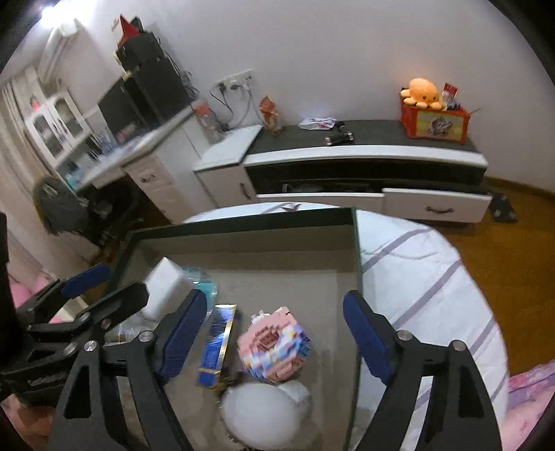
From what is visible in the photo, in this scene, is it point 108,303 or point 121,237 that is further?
point 121,237

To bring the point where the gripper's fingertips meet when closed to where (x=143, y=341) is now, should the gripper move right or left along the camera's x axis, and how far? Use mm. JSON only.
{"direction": "left", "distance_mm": 52}

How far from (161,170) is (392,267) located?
1044 mm

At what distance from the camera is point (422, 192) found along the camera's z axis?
0.74m

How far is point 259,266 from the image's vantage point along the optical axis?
0.22 m

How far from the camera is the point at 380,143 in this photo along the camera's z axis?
0.77 meters

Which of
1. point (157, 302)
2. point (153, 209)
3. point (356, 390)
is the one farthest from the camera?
point (153, 209)

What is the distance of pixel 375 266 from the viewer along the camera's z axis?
0.18 m

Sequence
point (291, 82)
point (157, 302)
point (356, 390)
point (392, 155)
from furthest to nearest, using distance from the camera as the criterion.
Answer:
1. point (291, 82)
2. point (392, 155)
3. point (157, 302)
4. point (356, 390)

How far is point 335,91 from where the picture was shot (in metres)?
0.87

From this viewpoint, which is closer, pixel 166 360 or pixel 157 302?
pixel 166 360

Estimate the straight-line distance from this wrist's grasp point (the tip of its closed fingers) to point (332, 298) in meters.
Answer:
0.07

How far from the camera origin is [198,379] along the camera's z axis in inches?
5.21

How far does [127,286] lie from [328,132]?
106.0cm

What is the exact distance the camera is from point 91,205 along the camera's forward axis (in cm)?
121.3

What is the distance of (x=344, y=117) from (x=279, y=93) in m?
0.38

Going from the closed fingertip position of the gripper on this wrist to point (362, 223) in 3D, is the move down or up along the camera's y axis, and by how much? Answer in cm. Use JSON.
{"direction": "up", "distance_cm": 5.1}

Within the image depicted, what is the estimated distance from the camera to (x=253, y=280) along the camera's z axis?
0.687ft

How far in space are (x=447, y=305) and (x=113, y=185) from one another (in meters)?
2.03

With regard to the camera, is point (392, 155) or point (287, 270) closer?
point (287, 270)

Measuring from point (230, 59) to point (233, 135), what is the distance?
0.48m

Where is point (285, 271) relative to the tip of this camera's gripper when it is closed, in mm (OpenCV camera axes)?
(10, -4, 75)

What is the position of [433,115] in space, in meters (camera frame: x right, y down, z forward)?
(0.686, -0.525, 0.608)

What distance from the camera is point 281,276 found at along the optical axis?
202 mm

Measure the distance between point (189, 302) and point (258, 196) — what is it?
1026 millimetres

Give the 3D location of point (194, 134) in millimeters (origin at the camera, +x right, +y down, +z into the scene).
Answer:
(-443, -579, 1046)

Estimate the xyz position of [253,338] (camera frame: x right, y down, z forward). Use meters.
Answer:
(-0.015, 0.076, 0.148)
